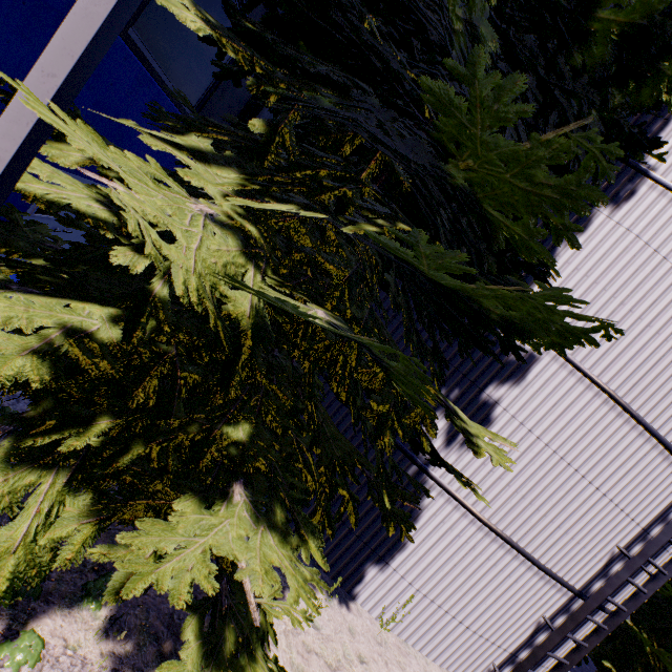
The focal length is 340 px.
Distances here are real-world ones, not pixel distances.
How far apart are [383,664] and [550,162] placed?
7472mm

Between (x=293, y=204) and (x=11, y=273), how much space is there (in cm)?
405

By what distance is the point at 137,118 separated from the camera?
7.32 metres

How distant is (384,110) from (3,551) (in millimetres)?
4485

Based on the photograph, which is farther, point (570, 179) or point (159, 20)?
point (159, 20)

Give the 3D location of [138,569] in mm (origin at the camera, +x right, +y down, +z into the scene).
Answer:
(-1222, 1442, 2074)

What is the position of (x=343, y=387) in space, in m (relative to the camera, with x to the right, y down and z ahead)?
(0.08, 0.54, 3.50)

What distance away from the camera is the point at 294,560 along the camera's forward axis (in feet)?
9.46

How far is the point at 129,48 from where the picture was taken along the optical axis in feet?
19.4

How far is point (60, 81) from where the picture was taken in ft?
7.38

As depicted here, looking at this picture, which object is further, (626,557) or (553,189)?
(626,557)

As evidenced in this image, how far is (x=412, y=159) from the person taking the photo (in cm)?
317

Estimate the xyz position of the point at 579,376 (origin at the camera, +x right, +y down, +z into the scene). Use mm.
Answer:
(4165, 693, 5758)

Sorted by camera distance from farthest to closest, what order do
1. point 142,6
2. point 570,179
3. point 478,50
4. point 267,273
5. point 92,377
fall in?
point 142,6, point 92,377, point 267,273, point 570,179, point 478,50

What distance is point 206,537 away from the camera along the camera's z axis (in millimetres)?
2545

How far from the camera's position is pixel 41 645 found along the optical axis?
291 centimetres

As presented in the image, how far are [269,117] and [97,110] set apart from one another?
1018 centimetres

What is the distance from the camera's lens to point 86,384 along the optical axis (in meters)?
3.67

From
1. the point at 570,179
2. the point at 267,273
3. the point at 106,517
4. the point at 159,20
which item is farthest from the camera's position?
the point at 159,20

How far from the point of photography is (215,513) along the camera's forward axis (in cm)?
274

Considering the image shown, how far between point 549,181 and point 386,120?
131cm

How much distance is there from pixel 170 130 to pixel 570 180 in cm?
374
